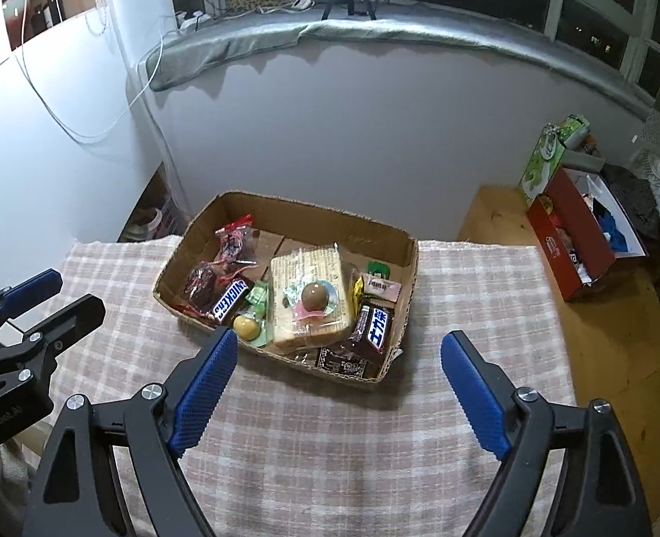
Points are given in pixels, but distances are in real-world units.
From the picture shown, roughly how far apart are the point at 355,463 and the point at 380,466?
24 millimetres

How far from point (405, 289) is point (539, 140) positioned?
2.310 ft

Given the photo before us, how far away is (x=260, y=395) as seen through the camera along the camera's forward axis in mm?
280

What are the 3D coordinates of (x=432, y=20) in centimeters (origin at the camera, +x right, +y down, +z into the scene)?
(27.3, -65.8, 54.4)

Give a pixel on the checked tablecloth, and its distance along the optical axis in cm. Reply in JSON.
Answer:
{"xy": [335, 453], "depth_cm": 24.4}

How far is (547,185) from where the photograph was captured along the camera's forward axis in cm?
62.5

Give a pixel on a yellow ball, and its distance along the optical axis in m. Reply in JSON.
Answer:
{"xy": [245, 326], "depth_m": 0.300}

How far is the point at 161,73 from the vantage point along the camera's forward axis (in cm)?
50.2

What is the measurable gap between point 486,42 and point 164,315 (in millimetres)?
793

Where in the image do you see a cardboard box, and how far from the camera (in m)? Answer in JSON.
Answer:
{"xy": [316, 218], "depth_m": 0.343}

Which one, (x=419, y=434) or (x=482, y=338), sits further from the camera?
(x=482, y=338)

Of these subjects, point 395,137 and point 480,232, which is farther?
point 480,232

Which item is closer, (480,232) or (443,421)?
(443,421)

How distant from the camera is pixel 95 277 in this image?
1.190 feet

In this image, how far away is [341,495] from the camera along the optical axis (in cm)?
21.8

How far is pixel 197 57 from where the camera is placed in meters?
0.488

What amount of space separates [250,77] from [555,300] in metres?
0.895

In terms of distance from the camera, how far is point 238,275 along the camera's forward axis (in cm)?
33.9

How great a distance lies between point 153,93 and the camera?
0.555 m

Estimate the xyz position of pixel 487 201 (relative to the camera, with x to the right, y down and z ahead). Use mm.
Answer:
(459, -191, 759)

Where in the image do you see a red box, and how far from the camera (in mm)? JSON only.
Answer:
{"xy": [580, 247], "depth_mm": 523}

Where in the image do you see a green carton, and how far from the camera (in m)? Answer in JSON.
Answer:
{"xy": [546, 156], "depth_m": 0.601}

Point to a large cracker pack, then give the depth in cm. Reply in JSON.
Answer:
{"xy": [309, 281], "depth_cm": 30.4}
